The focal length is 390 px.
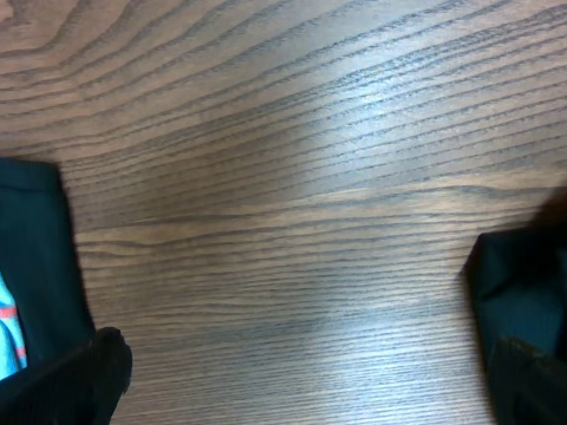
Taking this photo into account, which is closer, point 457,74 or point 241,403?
point 457,74

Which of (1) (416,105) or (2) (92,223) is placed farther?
(2) (92,223)

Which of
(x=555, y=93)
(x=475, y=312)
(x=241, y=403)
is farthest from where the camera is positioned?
(x=241, y=403)

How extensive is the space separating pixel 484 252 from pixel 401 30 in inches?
5.09

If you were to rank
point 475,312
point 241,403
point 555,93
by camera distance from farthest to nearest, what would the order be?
point 241,403, point 475,312, point 555,93

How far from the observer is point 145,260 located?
22.4 cm

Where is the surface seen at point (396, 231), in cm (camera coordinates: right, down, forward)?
(6.4, 1.1, 21.3)

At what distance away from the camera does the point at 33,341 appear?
0.23m

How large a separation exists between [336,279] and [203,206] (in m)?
0.09

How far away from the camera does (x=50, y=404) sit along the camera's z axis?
71 mm

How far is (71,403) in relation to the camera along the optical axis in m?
0.08

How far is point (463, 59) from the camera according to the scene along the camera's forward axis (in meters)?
0.19

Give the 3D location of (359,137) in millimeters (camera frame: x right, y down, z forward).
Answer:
(41, -40, 203)

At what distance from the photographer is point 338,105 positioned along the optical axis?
0.20 metres

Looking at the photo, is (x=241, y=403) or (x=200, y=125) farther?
(x=241, y=403)

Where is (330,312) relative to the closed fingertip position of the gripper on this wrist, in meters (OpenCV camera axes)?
(0.022, 0.025, 0.131)

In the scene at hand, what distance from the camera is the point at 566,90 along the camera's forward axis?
19.2 centimetres

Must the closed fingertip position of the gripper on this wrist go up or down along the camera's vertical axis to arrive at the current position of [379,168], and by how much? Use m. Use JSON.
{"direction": "up", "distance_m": 0.058}

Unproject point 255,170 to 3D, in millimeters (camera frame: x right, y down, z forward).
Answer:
(-15, -23, 210)

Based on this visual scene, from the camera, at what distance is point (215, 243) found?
22.0 cm

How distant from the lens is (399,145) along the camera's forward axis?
0.667 ft

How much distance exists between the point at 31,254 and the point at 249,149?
0.13 metres

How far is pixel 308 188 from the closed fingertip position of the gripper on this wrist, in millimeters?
125

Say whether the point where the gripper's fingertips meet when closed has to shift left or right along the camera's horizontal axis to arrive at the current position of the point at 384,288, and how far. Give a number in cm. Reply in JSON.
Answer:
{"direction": "right", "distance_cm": 5.4}

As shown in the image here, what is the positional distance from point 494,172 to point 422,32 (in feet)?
0.28

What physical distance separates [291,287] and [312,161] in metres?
0.07

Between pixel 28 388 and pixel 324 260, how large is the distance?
167mm
